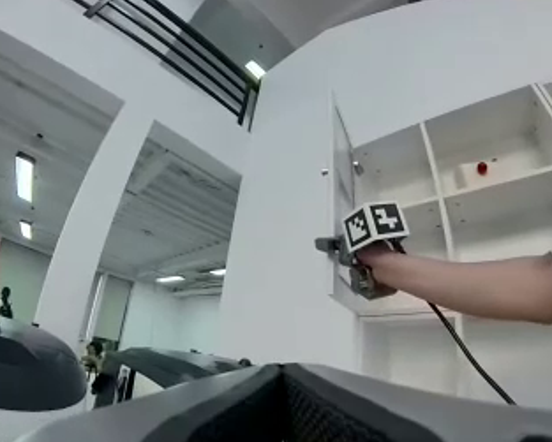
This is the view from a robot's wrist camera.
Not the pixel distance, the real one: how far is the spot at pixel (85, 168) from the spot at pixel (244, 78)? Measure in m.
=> Approximately 1.90 meters.
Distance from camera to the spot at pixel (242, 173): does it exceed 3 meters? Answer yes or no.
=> No.
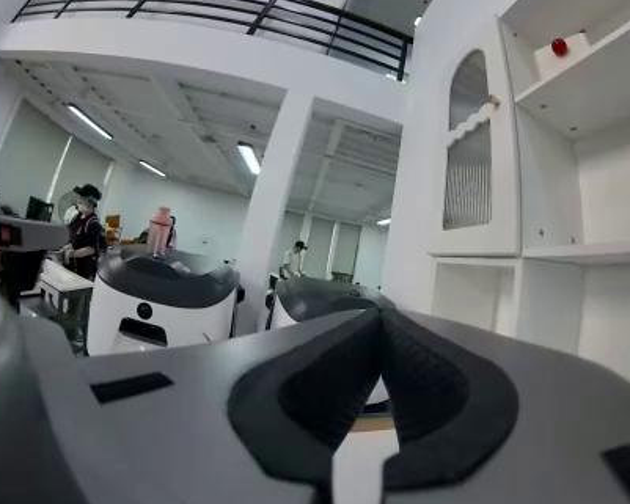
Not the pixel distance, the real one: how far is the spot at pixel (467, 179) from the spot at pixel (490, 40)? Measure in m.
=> Approximately 0.39 meters.
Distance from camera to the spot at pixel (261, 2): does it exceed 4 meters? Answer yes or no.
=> No.
